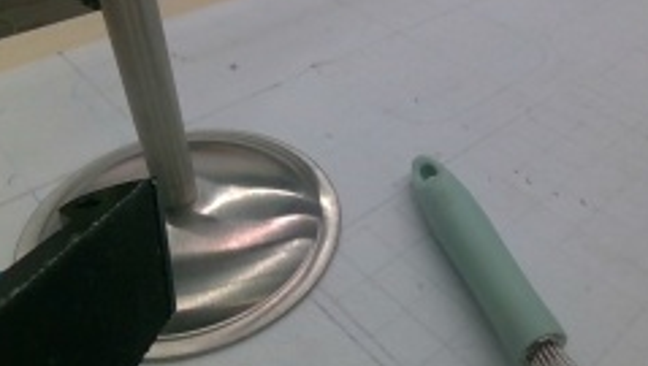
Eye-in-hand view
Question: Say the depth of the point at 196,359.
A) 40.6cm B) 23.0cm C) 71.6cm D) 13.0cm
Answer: B

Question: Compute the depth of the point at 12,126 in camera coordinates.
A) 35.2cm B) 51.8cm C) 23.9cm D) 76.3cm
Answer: A

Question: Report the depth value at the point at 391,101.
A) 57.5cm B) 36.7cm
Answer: B

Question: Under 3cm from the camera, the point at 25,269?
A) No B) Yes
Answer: A

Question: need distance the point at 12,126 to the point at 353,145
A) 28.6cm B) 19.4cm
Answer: B

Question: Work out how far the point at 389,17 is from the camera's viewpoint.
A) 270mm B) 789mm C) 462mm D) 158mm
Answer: C

